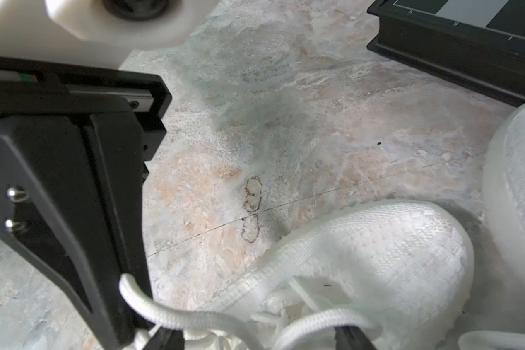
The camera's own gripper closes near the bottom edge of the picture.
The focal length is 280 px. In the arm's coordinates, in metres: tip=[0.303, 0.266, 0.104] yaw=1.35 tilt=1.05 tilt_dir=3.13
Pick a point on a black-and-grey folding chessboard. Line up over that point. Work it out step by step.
Black-and-grey folding chessboard: at (512, 11)
Going straight down, the gripper lands at: (310, 346)
Gap right in the picture ≈ 0.168 m
Gap up in the picture ≈ 0.188 m
Picture right, in the arm's axes = (cos(yaw), sin(yaw)) = (cos(1.35), sin(1.35)) = (0.219, 0.976)
Picture up, in the arm's axes = (-sin(yaw), cos(yaw)) = (-0.976, 0.219)
Move = gap right · picture right + gap up · picture up = 0.168 · (0.219, 0.976) + 0.188 · (-0.976, 0.219) = (-0.147, 0.205) m
Goal = tip + move = (0.303, 0.266) + (-0.147, 0.205) = (0.156, 0.471) m
Distance to move = √((-0.147)² + 0.205²) = 0.252 m
Lined up before the move (within 0.02 m)? 0.252 ≥ 0.02, so no
